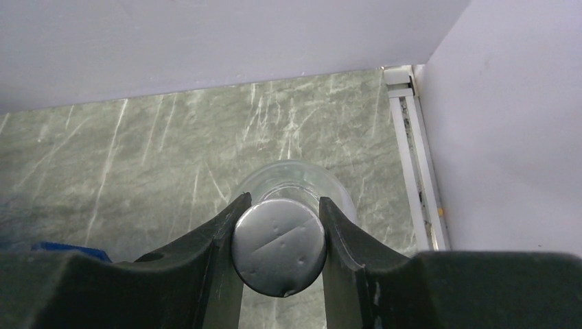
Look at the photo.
Taking depth into account, what's the distance between the spot at <318, 33> and the spot at <163, 110>? (in centimetres) No need to be exact.

21 centimeters

Any idea how far the spot at <416, 242> is from the spot at <55, 205>? (in centimetres) No need to be exact.

42 centimeters

How far off is the spot at <462, 255> from the spot at <167, 50>? (in centimetres) No need to be exact.

34 centimeters

Identify the one closer to the camera: the spot at <55, 205> or the spot at <462, 255>.

The spot at <462, 255>

distance camera the spot at <318, 33>
(in centimetres) No need to be exact.

30 centimeters

Looking at this photo, what's the depth of the spot at <167, 50>? (in centimetres) No need to be exact.

31 centimeters

Camera distance of the spot at <163, 110>? (in centimetres) No need to be exact.

37 centimeters

